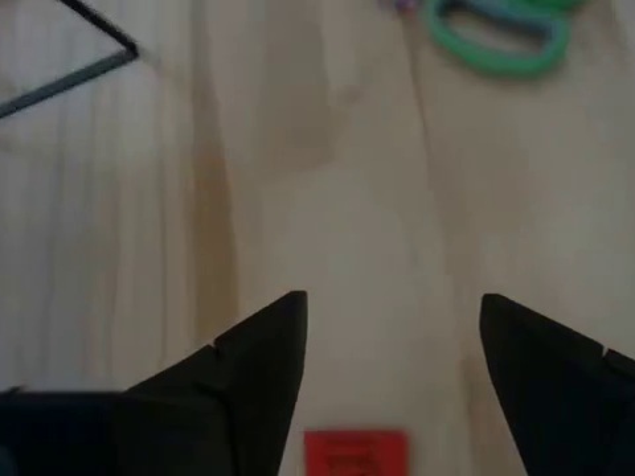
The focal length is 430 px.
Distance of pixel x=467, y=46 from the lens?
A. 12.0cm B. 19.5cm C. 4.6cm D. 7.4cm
B.
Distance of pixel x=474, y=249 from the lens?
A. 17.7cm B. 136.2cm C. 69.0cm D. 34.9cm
A.
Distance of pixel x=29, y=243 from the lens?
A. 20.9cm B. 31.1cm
B.
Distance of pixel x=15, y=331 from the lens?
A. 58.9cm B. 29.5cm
B.
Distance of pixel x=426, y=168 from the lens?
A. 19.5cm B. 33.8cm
A.
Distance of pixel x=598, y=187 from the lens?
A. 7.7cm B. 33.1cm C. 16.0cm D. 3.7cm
C.
